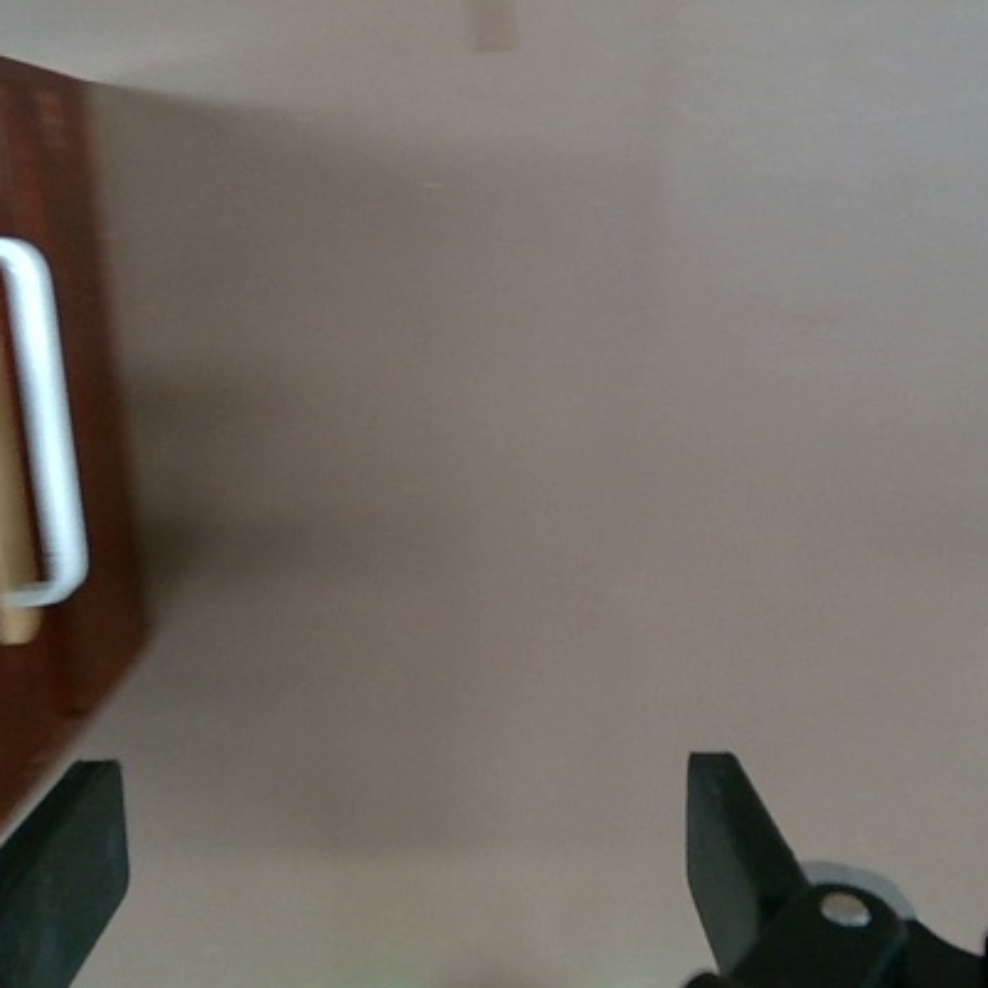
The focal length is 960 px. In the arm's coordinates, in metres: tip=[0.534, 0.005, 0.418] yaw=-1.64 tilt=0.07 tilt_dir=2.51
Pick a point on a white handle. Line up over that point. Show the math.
White handle: at (33, 314)
Spot straight below the gripper: (473, 350)
Offset right in the picture: about -0.189 m
Offset up in the picture: about 0.040 m
Picture right, in the arm's axes = (cos(yaw), sin(yaw)) = (cos(-1.64), sin(-1.64)) = (-0.069, -0.998)
Picture up, in the arm's axes = (-sin(yaw), cos(yaw)) = (0.998, -0.069)
Move = offset right * picture right + offset up * picture up = -0.189 * (-0.069, -0.998) + 0.040 * (0.998, -0.069) = (0.053, 0.186) m
Target = tip + move = (0.534, 0.005) + (0.053, 0.186) = (0.587, 0.191) m
Length of the move = sqrt(0.053^2 + 0.186^2) = 0.193 m
Lined up already (within 0.02 m)? 0.193 >= 0.02, so no
